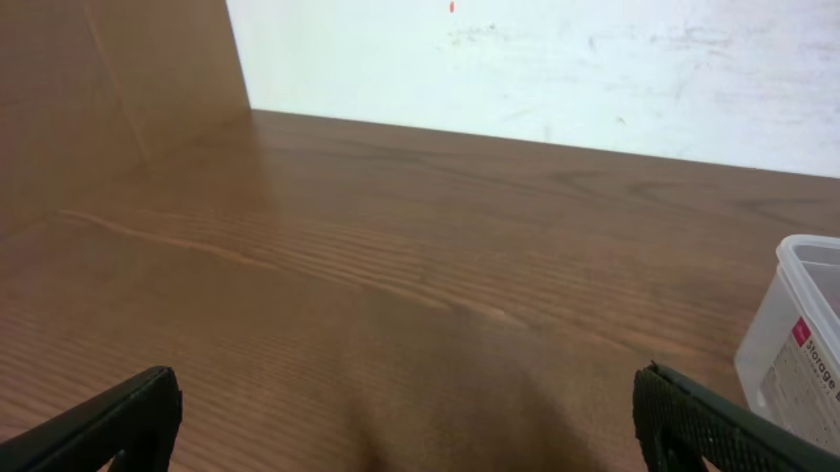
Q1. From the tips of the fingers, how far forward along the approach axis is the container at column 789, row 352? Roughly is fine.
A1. Roughly 10 centimetres.

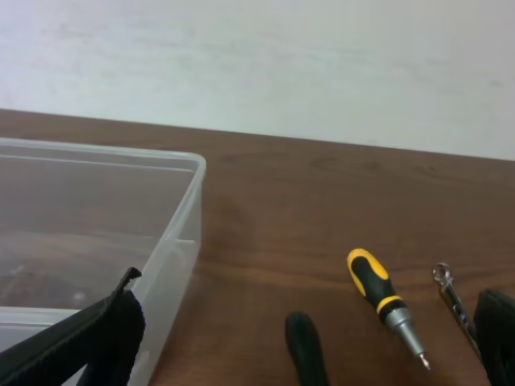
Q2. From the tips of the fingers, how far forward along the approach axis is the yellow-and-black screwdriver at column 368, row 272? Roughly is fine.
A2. Roughly 18 centimetres.

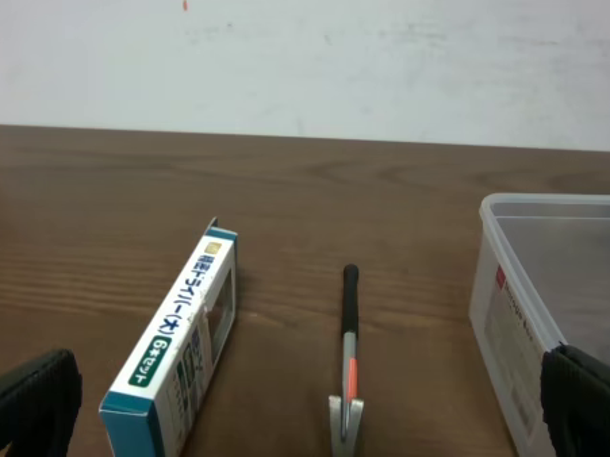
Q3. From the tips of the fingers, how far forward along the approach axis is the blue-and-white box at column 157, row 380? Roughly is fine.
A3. Roughly 7 centimetres.

